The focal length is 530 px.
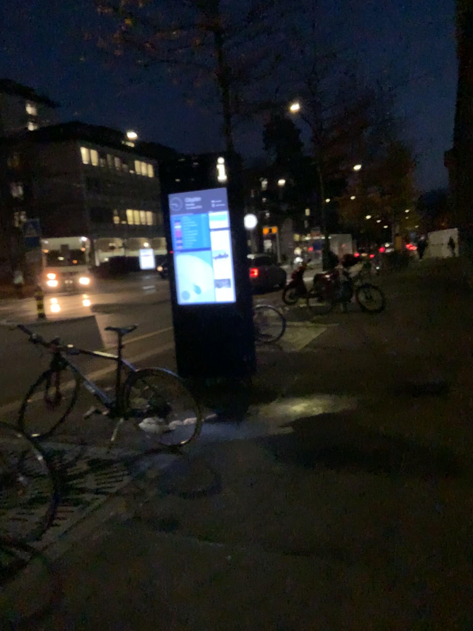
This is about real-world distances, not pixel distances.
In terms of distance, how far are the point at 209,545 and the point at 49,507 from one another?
1.10 m

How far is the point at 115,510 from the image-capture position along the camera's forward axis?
3.12 m

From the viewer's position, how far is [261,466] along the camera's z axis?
3.66 metres

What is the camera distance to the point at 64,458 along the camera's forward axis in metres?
3.91

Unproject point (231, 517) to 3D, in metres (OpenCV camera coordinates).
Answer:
(-0.02, 1.17, 2.96)

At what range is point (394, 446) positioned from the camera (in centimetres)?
390

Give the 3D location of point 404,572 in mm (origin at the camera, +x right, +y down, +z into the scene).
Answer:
(765, 1194, 2398)

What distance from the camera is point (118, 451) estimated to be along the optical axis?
4.03m

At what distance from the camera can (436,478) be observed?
3.34m

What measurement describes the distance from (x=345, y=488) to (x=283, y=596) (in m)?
1.10

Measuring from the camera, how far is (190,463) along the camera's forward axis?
376 centimetres

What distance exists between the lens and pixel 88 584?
2.43m

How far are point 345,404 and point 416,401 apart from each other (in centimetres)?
65

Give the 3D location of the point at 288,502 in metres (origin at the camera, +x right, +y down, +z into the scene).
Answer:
(0.31, 1.14, 3.11)

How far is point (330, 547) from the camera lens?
262 cm
